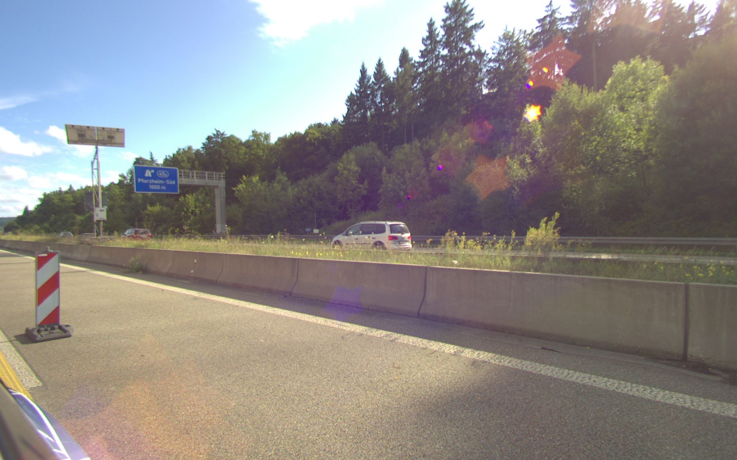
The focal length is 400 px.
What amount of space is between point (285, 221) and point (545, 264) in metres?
41.3

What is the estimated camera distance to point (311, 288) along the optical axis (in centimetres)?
865

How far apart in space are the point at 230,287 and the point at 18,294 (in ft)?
16.7

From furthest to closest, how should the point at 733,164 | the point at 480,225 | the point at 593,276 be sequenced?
the point at 480,225 → the point at 733,164 → the point at 593,276

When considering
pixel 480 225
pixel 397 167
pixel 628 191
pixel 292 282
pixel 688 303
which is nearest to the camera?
pixel 688 303

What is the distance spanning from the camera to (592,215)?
2614 cm

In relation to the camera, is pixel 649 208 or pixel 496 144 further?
pixel 496 144

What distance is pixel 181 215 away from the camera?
215 feet

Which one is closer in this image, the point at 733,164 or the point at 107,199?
the point at 733,164

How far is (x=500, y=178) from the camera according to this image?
27247 mm

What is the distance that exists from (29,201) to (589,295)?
7638 mm

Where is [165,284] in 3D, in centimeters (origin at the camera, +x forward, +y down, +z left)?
(1150, 151, 574)

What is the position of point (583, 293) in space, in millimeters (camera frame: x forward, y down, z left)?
(5166, 782, -2739)

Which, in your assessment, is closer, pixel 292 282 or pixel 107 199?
pixel 292 282

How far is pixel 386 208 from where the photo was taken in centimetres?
4063

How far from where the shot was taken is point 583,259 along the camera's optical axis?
6.72 m

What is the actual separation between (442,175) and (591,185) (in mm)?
13917

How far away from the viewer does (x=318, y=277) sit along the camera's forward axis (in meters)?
8.67

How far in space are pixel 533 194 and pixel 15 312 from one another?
2640cm

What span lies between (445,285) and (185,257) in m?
9.83

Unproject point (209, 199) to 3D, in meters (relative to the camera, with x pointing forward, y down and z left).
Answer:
(61.31, -4.50, 24.07)

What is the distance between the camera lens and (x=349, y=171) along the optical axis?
135 ft

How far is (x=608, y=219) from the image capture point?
936 inches
